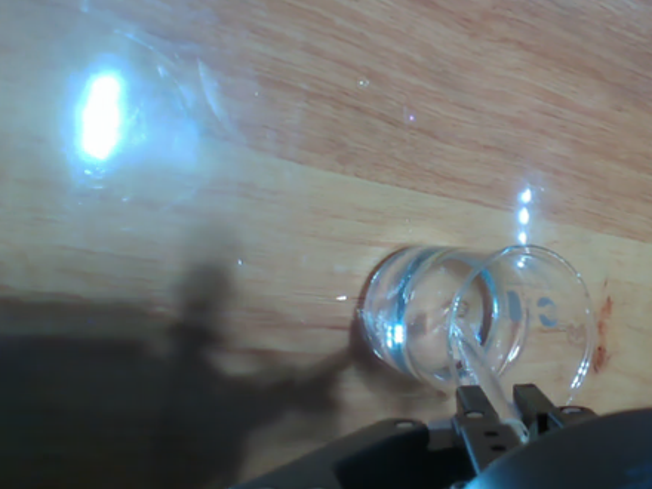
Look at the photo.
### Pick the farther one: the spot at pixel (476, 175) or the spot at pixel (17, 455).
the spot at pixel (476, 175)

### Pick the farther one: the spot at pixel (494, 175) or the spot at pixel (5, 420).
the spot at pixel (494, 175)

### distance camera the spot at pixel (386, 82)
37.2 centimeters

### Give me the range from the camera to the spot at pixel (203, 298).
34.3 centimeters

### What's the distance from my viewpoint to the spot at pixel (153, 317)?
33.6 centimeters

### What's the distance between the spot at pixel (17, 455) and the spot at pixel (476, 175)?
27.8 centimeters

